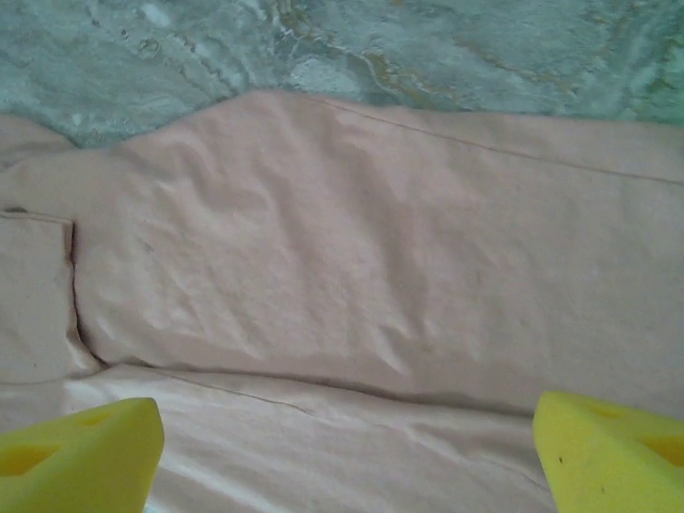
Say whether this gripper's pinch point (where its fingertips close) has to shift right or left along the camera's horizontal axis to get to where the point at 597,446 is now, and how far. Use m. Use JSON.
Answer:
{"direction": "right", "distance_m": 0.044}

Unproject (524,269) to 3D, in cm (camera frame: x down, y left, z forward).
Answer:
(0.7, -10.5, 24.1)

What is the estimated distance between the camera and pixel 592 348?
22.9cm

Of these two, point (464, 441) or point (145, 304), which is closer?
point (464, 441)

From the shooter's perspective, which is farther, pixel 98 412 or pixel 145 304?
pixel 145 304

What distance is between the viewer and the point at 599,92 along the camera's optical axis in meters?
0.23

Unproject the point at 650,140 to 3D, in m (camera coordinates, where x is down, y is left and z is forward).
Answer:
(-0.062, -0.163, 0.219)

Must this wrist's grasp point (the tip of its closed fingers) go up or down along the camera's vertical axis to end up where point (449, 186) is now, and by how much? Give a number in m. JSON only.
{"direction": "up", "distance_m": 0.078}

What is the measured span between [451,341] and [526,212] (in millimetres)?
88

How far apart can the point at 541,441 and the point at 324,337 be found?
0.20 meters

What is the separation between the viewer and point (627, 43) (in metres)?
0.22

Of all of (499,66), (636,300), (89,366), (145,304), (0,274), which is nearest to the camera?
(636,300)

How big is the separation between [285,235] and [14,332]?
30.0 centimetres

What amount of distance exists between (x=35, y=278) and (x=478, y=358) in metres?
0.38

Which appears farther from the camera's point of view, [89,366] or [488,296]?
[89,366]

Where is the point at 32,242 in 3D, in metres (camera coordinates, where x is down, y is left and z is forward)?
(-0.013, 0.279, 0.370)

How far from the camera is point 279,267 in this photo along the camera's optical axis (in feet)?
0.96

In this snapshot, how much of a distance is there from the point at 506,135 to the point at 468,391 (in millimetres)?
154

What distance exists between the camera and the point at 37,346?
37.8 centimetres

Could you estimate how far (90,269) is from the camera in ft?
1.13

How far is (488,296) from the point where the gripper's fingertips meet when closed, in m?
0.18

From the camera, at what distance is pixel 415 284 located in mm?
262

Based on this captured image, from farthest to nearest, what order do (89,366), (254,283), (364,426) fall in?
(89,366), (254,283), (364,426)

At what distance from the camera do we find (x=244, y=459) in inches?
12.05

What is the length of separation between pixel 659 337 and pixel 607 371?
3.1 cm

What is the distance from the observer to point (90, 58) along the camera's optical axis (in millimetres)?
352

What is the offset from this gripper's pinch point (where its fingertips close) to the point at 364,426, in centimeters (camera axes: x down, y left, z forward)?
(7.7, -1.3, 18.1)
